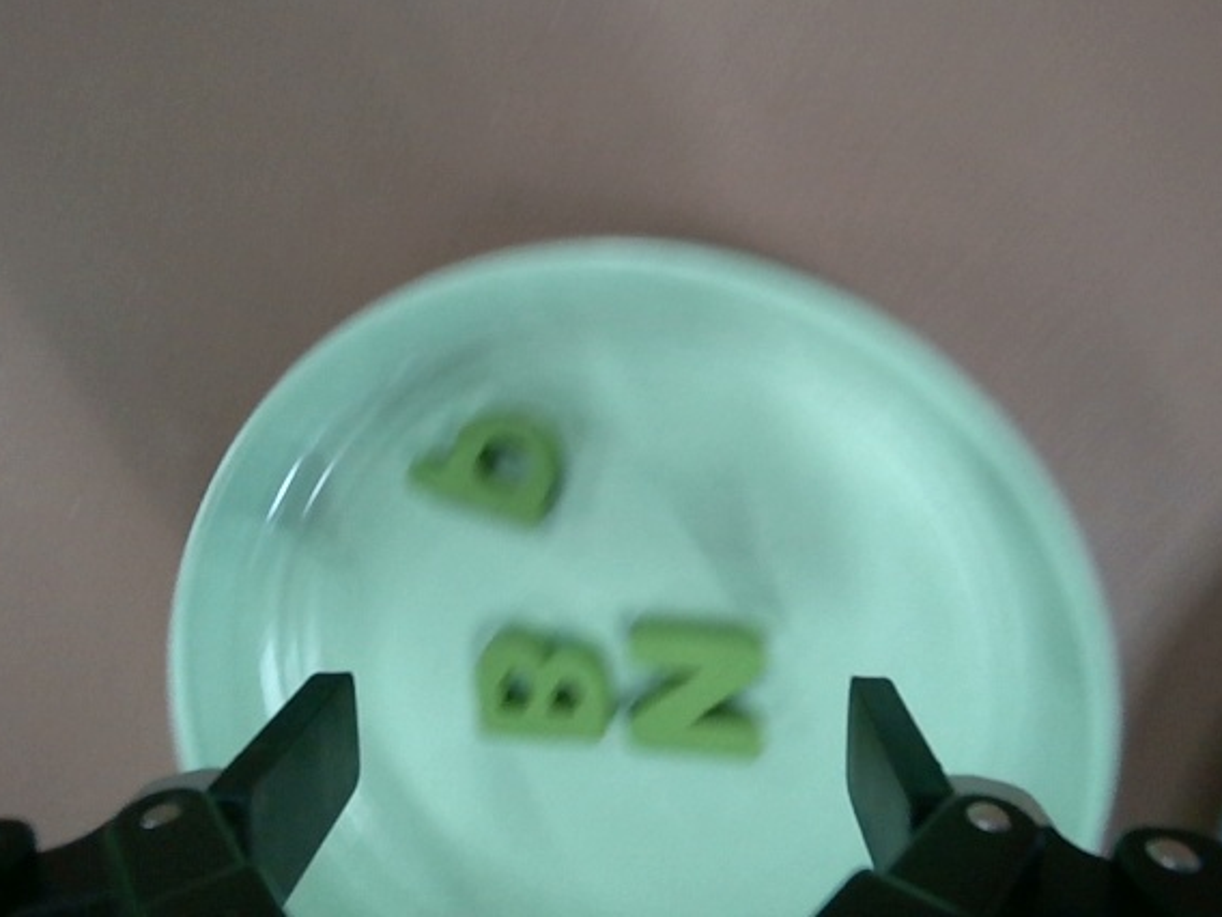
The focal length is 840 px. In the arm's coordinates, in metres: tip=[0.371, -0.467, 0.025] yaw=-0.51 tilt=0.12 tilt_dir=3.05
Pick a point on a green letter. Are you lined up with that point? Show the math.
Green letter: at (706, 659)
Where the gripper would land: (623, 663)
Gap right in the image ≈ 0.020 m
Gap up in the image ≈ 0.005 m
Image right, in the arm's axes = (cos(yaw), sin(yaw)) = (cos(-0.51), sin(-0.51)) = (0.873, -0.488)
Image up, in the arm's axes = (-sin(yaw), cos(yaw)) = (0.488, 0.873)
Move = gap right * image right + gap up * image up = 0.020 * (0.873, -0.488) + 0.005 * (0.488, 0.873) = (0.020, -0.005) m
Target = tip + move = (0.371, -0.467) + (0.020, -0.005) = (0.391, -0.472) m
Distance to move = sqrt(0.020^2 + (-0.005)^2) = 0.021 m
Lined up (within 0.02 m)? 0.021 >= 0.02, so no
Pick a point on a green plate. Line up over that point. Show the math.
Green plate: at (784, 476)
Where the gripper would land: (623, 663)
Gap right in the image ≈ 0.037 m
Gap up in the image ≈ 0.045 m
Image right, in the arm's axes = (cos(yaw), sin(yaw)) = (cos(-0.51), sin(-0.51)) = (0.873, -0.488)
Image up, in the arm's axes = (-sin(yaw), cos(yaw)) = (0.488, 0.873)
Move = gap right * image right + gap up * image up = 0.037 * (0.873, -0.488) + 0.045 * (0.488, 0.873) = (0.054, 0.021) m
Target = tip + move = (0.371, -0.467) + (0.054, 0.021) = (0.425, -0.446) m
Distance to move = sqrt(0.054^2 + 0.021^2) = 0.058 m
Lined up before moving (within 0.02 m)? 0.058 >= 0.02, so no
